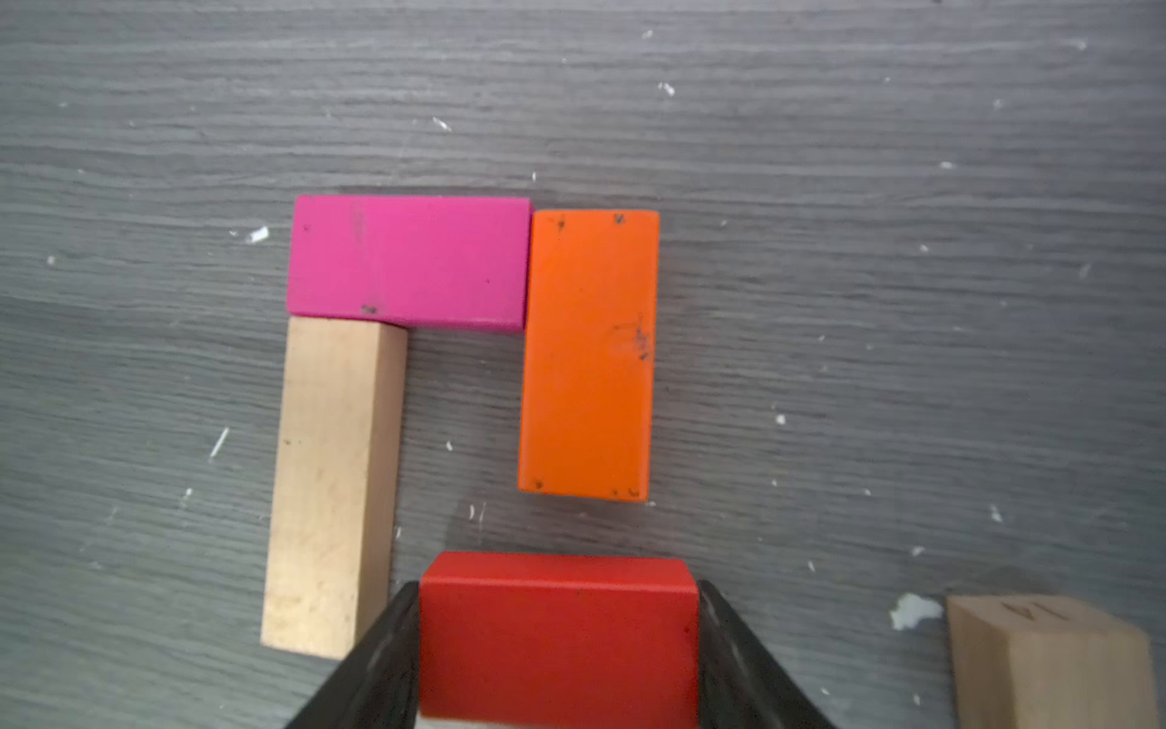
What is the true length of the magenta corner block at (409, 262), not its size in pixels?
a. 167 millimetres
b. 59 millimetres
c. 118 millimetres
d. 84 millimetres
b
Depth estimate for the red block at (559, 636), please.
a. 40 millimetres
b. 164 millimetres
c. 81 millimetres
c
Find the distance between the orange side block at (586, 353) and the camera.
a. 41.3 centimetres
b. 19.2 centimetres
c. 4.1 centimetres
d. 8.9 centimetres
d
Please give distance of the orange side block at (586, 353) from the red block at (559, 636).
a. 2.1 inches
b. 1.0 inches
a
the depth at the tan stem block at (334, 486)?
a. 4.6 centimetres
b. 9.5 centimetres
b
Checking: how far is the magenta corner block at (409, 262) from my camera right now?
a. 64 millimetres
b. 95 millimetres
b
